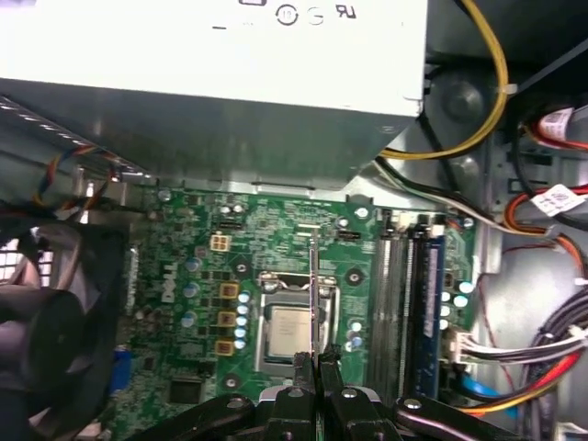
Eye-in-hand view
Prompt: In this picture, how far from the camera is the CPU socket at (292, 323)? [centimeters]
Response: 23.5 cm or so.

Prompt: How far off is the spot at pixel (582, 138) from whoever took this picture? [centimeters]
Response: Approximately 21.4 cm.

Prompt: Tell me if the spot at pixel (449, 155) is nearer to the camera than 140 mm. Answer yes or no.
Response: No.

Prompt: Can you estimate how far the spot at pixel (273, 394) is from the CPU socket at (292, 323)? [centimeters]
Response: I get 12.9 cm.

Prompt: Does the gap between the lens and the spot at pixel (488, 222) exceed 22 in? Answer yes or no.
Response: No.

